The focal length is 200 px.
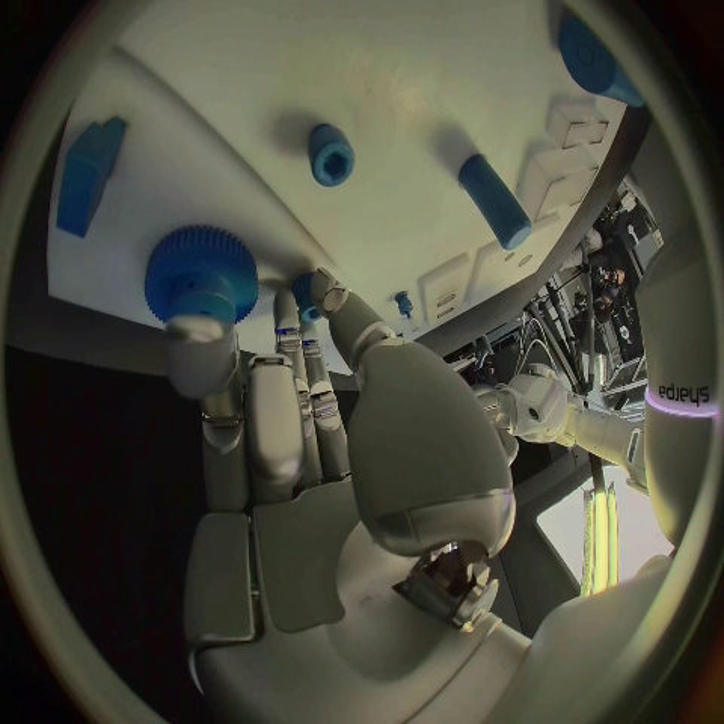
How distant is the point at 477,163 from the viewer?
0.07 meters

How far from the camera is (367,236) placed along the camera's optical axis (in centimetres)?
9.6

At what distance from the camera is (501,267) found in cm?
18.9

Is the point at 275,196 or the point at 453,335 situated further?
the point at 453,335

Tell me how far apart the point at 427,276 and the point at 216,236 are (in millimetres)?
161

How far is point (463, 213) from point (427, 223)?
24mm

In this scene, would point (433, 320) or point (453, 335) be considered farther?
point (453, 335)

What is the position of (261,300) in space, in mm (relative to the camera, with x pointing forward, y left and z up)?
(123, 62, 32)

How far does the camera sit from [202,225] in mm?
65

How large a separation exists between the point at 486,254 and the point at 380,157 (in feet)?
0.49

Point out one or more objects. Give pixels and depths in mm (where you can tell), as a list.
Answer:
- blue block [89,174]
- blue peg [495,199]: 63 mm
- small blue cylinder [331,153]: 43 mm

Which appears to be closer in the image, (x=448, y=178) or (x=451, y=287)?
(x=448, y=178)

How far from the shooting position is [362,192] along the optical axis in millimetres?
73

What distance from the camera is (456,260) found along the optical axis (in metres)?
0.16

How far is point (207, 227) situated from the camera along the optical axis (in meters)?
0.07

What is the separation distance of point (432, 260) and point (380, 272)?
0.155 feet

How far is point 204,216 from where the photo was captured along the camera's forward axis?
62 millimetres

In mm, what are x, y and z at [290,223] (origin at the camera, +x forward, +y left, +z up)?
(85, 31, 52)
